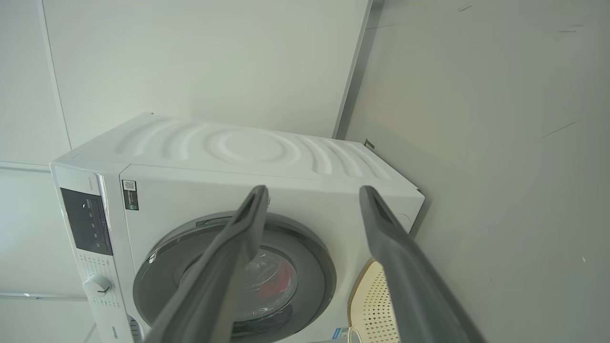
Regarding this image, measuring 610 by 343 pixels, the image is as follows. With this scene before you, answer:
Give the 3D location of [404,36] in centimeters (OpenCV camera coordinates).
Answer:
(32.6, -42.5, 74.4)

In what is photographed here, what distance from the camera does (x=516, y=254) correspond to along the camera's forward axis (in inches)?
14.67

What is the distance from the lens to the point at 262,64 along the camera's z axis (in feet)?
2.785

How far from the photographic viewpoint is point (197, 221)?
0.447m

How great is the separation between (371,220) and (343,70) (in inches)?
36.49

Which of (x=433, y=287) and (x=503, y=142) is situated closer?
(x=433, y=287)

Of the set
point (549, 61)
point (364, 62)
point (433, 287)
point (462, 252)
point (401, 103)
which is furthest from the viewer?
point (364, 62)

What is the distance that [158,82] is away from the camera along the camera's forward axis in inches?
31.74

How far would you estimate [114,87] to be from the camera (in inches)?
30.84

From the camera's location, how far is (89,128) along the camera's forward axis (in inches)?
32.44

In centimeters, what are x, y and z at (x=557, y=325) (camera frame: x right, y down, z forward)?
(36.1, 22.1, 30.4)

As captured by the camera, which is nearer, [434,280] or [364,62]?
[434,280]

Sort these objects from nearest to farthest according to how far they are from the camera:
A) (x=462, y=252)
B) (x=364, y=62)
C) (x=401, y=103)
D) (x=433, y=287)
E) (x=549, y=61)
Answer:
(x=433, y=287)
(x=549, y=61)
(x=462, y=252)
(x=401, y=103)
(x=364, y=62)

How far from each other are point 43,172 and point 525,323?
1391mm

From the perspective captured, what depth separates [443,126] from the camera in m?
0.558

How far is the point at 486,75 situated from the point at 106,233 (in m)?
0.809

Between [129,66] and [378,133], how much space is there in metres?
0.872

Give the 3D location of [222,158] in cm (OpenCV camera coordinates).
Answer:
(-17.6, -2.3, 51.8)

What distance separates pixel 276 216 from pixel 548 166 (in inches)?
18.20

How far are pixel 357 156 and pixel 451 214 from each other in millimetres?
297

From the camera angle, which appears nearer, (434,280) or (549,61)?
(434,280)

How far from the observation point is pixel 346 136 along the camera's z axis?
1.099m

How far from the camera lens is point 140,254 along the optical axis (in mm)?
473
